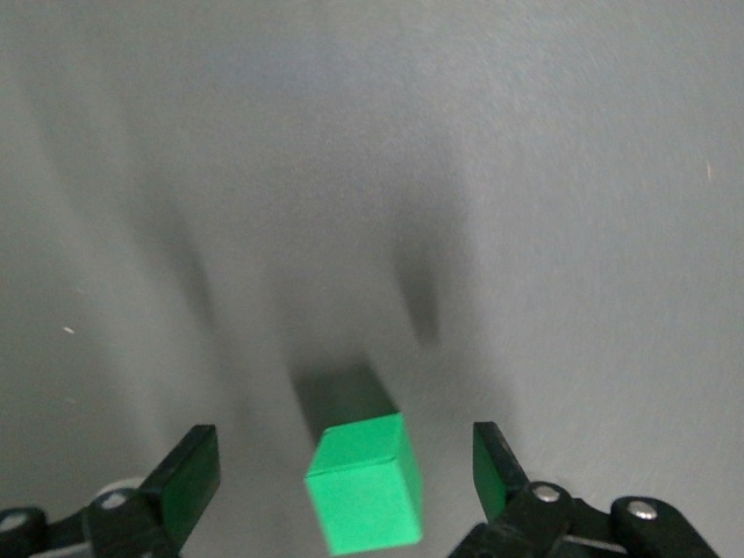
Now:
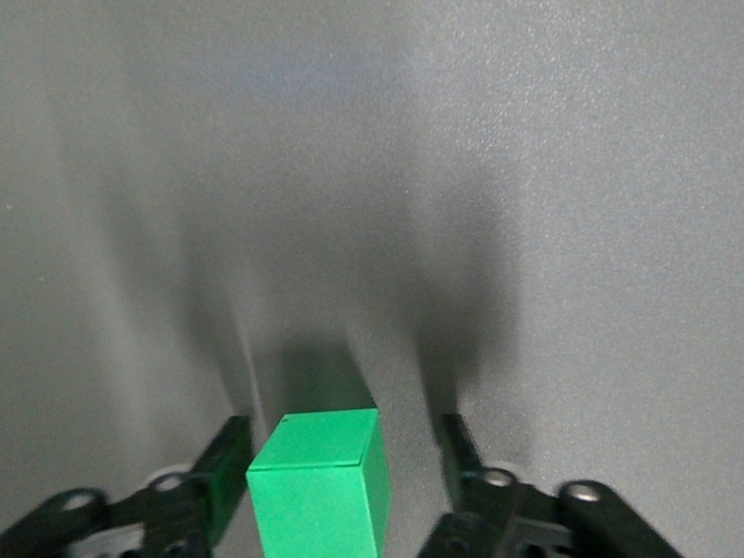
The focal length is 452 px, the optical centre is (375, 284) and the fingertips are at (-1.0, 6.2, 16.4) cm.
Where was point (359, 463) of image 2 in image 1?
[394, 459]
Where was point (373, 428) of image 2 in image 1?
[401, 429]
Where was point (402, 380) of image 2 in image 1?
[417, 386]
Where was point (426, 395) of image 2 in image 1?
[438, 397]
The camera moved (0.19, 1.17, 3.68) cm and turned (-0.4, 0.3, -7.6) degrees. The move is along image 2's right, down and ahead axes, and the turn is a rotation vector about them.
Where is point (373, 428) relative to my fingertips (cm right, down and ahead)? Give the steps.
Match in image 1: (401, 429)
Lens distortion: small
Without the rotation = (401, 429) rotated by (0.4, -0.3, 7.6) degrees = (379, 428)
Shift in x = 379 − 373 = 6 px, too small to triangulate
Estimated depth ≈ 14.4 cm
Right of the camera = (x − centre x) × depth ÷ focal length = (373 − 375) × 14.4 ÷ 452 = -0.1 cm
Down from the camera = (y − centre y) × depth ÷ focal length = (428 − 284) × 14.4 ÷ 452 = 4.6 cm
Offset = (right, down, depth) − fingertips = (-0.1, 4.6, 14.4) − (-1.0, 6.2, 16.4) = (0.9, -1.6, -2.0) cm
If I closed now, would that point be between the fingertips? maybe
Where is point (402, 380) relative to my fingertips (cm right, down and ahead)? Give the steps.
Match in image 1: (417, 386)
Lens distortion: small
Without the rotation = (417, 386) rotated by (0.4, -0.3, 7.6) degrees = (401, 387)
Shift in y = 387 − 380 = 7 px, too small to triangulate
Estimated depth ≈ 15.4 cm
Right of the camera = (x − centre x) × depth ÷ focal length = (402 − 375) × 15.4 ÷ 452 = 0.9 cm
Down from the camera = (y − centre y) × depth ÷ focal length = (380 − 284) × 15.4 ÷ 452 = 3.3 cm
Offset = (right, down, depth) − fingertips = (0.9, 3.3, 15.4) − (-1.0, 6.2, 16.4) = (1.9, -2.9, -1.0) cm
If I closed now, would that point be between the fingertips? no
